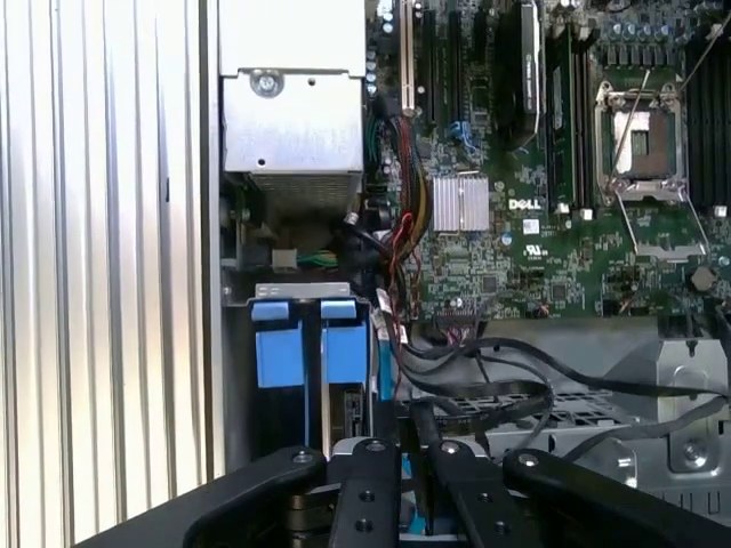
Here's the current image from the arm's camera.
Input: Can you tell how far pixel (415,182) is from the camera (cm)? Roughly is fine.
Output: Approximately 28 cm.
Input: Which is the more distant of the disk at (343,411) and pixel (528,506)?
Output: I think the disk at (343,411).
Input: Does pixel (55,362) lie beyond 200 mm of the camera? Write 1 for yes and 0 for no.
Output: 1
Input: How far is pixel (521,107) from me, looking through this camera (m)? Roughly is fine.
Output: Maybe 0.30 m.
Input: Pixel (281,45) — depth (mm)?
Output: Maybe 202 mm.
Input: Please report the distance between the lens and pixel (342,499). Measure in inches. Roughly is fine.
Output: About 3 in.
